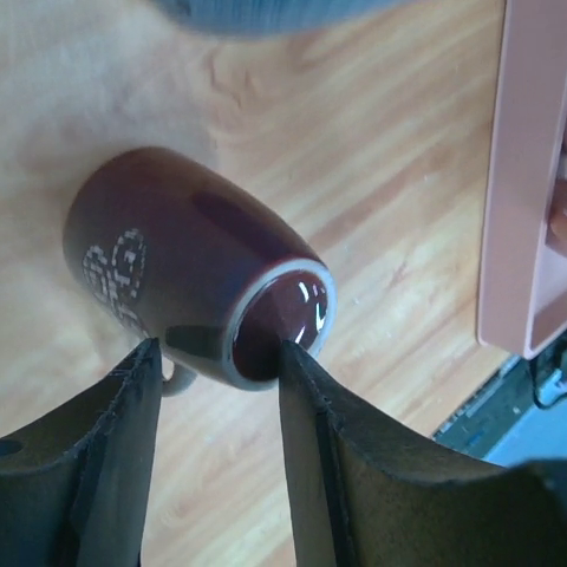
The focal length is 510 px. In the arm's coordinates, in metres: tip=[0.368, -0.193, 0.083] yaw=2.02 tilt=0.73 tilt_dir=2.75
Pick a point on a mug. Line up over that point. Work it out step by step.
Mug: at (191, 262)
Where the gripper would land: (219, 348)
Gap right in the picture ≈ -0.005 m
Gap up in the picture ≈ 0.025 m
Picture right, in the arm's axes = (cos(yaw), sin(yaw)) = (cos(2.02), sin(2.02)) = (-0.434, 0.901)
Picture up, in the arm's axes = (-sin(yaw), cos(yaw)) = (-0.901, -0.434)
Move = gap right × picture right + gap up × picture up = -0.005 × (-0.434, 0.901) + 0.025 × (-0.901, -0.434) = (-0.020, -0.015) m
Goal = tip + move = (0.368, -0.193) + (-0.020, -0.015) = (0.348, -0.208) m
Distance to move = √((-0.020)² + (-0.015)²) = 0.025 m
Lined up before moving (within 0.02 m)? 0.025 ≥ 0.02, so no
